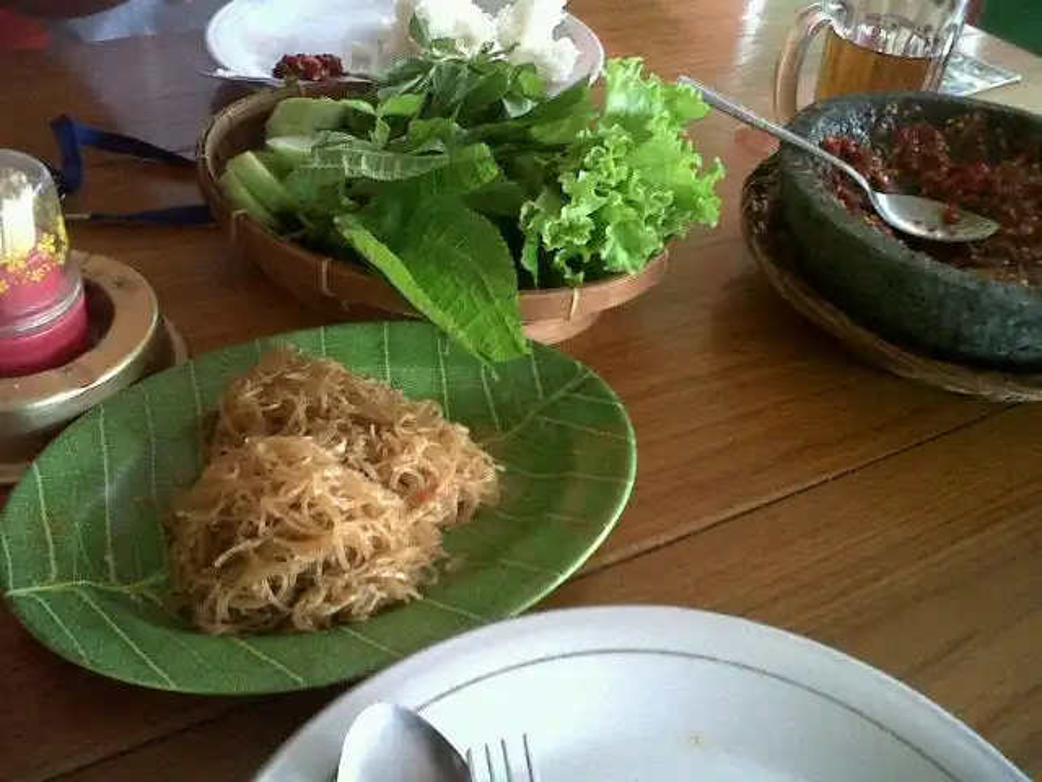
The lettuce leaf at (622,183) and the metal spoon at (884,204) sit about 154 mm from each other.
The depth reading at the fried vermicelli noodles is 661 mm.
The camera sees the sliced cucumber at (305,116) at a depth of 828 mm.
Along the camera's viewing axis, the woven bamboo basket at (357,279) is 739 mm out.
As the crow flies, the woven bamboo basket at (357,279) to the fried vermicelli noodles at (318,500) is 124 mm.
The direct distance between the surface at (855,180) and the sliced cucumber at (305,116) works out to 283 mm.
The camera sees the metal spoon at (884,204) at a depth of 829 mm.
